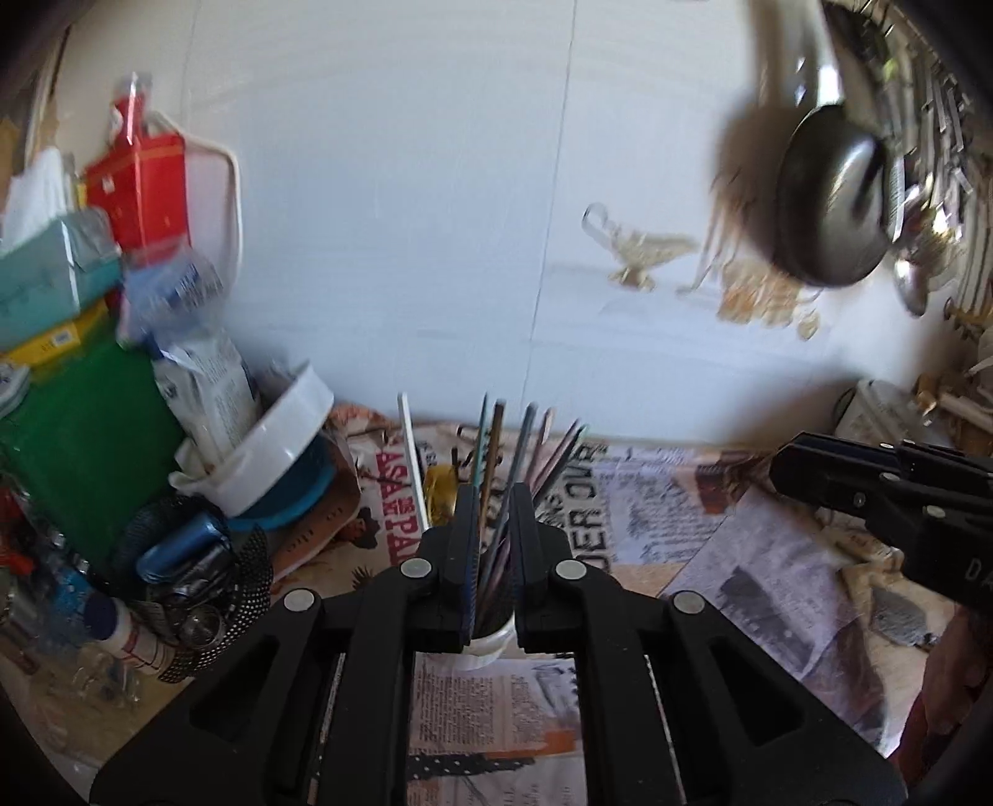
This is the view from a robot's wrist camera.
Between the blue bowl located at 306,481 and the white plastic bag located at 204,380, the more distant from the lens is the blue bowl.
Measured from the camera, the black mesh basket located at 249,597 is twenty-six centimetres away.
